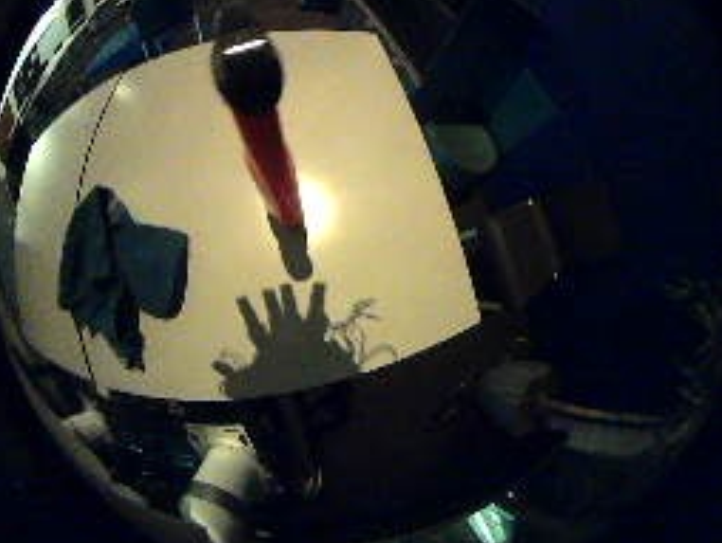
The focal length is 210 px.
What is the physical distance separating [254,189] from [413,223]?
28.0cm

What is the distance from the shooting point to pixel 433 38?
559mm

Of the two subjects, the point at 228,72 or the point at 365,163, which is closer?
the point at 228,72

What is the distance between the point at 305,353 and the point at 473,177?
115.9cm

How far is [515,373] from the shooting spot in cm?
116.3

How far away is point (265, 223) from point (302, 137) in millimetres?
172

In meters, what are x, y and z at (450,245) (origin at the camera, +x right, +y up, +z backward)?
(0.167, 0.043, -0.377)

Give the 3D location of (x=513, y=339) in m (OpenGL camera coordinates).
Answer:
(1.197, -0.616, -1.488)

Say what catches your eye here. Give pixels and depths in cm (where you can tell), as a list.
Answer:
- white table (368, 117): 35.8 cm
- red spray bottle (271, 160): 14.3 cm
- teal cloth (120, 277)

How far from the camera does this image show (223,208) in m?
0.30

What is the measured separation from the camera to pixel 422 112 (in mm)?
954

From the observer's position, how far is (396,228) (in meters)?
0.36

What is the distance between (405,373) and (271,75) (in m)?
1.47

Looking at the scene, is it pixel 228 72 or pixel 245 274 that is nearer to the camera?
pixel 228 72

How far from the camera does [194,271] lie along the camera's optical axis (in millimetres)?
288

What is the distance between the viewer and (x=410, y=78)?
2.593 ft

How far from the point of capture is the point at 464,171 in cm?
93.7

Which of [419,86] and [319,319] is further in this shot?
[419,86]
